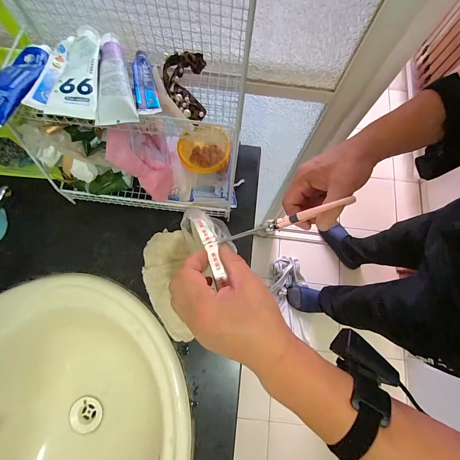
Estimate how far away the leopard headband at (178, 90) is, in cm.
36.1
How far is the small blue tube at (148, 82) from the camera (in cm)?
34.0
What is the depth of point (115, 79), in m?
0.310
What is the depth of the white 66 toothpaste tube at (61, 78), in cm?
32.1
